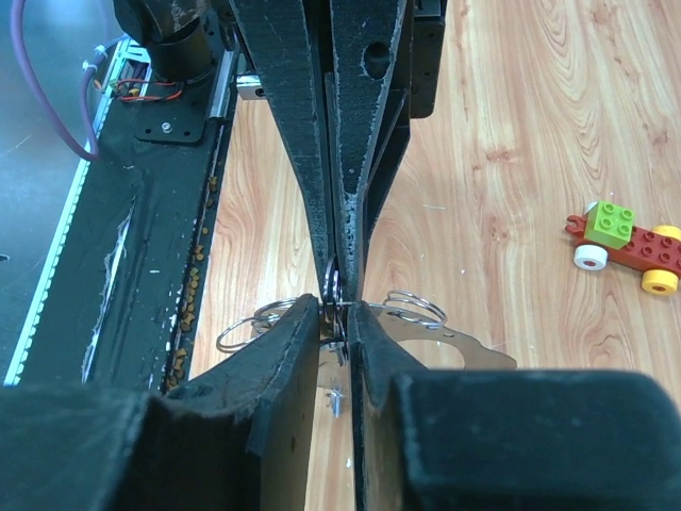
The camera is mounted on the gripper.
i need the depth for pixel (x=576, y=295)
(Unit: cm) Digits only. 41.6
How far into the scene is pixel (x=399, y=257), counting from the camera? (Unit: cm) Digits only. 42.9
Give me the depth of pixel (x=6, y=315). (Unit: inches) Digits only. 15.8
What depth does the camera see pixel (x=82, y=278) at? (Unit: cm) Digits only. 41.5
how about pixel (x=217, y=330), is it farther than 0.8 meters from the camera No
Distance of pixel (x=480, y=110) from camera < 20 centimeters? No
